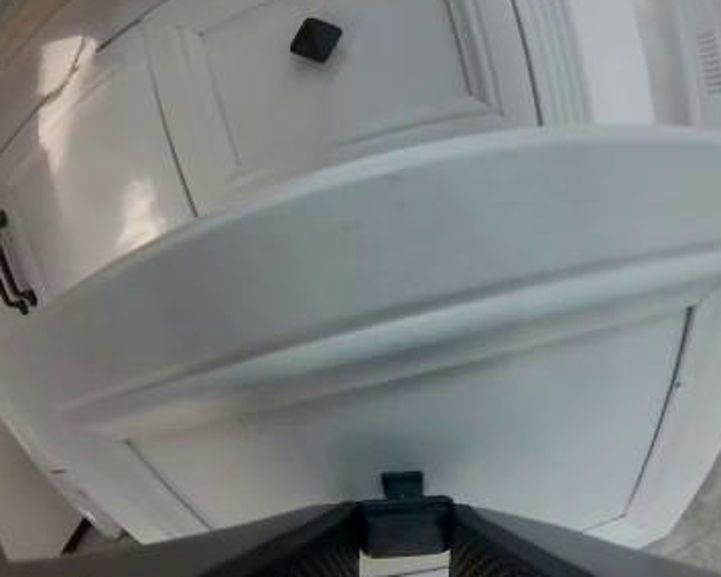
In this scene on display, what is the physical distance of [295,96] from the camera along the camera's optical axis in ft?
0.783

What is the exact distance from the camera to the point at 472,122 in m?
0.228

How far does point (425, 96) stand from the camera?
23.0cm

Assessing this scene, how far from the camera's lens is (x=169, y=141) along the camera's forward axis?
25.2cm

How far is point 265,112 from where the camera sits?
24.3 centimetres

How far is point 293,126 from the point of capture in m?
0.246

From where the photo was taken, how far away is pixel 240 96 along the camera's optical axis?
0.240 meters

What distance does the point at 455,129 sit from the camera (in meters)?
0.231

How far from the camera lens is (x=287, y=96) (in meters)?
0.239

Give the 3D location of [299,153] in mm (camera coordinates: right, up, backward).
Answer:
(-50, 110, -251)
